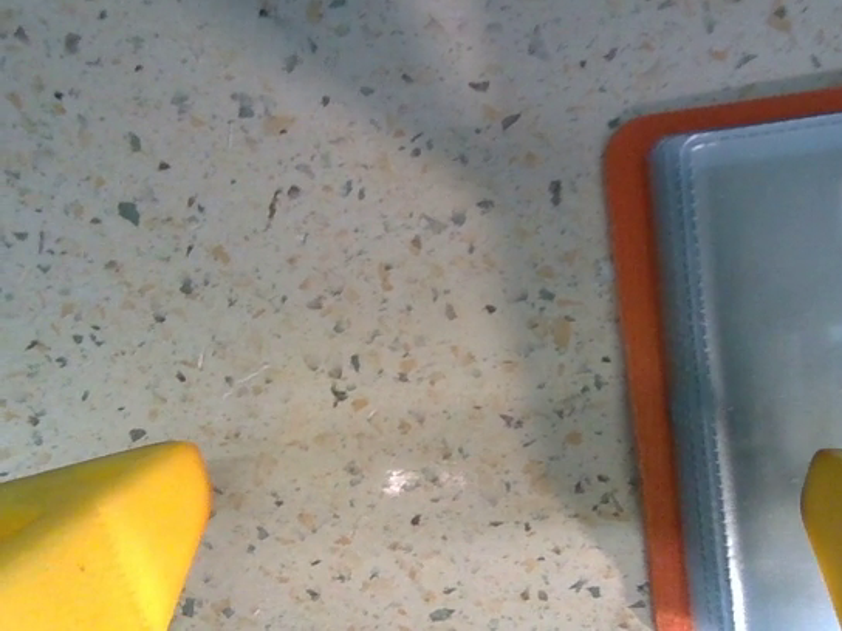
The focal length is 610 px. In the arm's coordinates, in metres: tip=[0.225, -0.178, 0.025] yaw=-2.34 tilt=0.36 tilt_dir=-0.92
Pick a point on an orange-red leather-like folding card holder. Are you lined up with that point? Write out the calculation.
Orange-red leather-like folding card holder: pixel (632, 350)
Where the gripper would land: (498, 437)
Gap right in the picture ≈ 0.024 m
Gap up in the picture ≈ 0.016 m
Picture right, in the arm's axes = (cos(yaw), sin(yaw)) = (cos(-2.34), sin(-2.34)) = (-0.696, -0.718)
Picture up, in the arm's axes = (-sin(yaw), cos(yaw)) = (0.718, -0.696)
Move = gap right × picture right + gap up × picture up = 0.024 × (-0.696, -0.718) + 0.016 × (0.718, -0.696) = (-0.005, -0.028) m
Target = tip + move = (0.225, -0.178) + (-0.005, -0.028) = (0.220, -0.206) m
Length of the move = √((-0.005)² + (-0.028)²) = 0.028 m
Lined up (within 0.02 m)? 0.028 ≥ 0.02, so no
